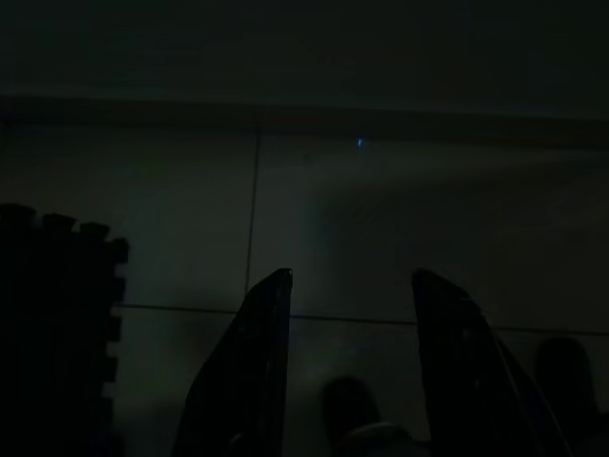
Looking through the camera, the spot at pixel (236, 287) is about 0.66 m away.
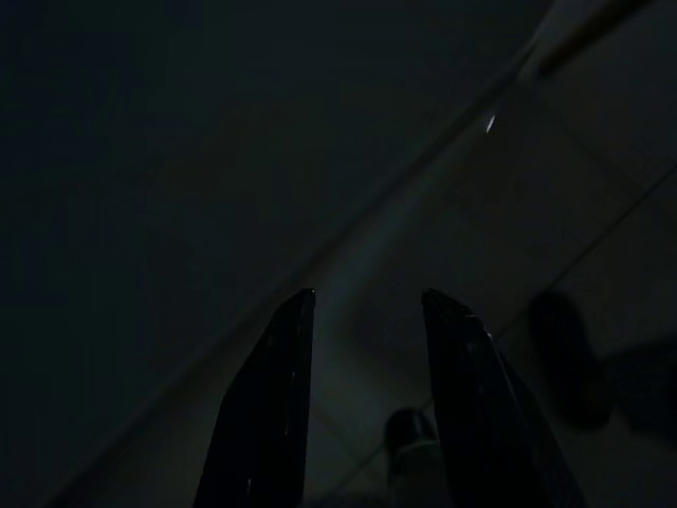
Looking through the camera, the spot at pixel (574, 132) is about 0.64 m away.
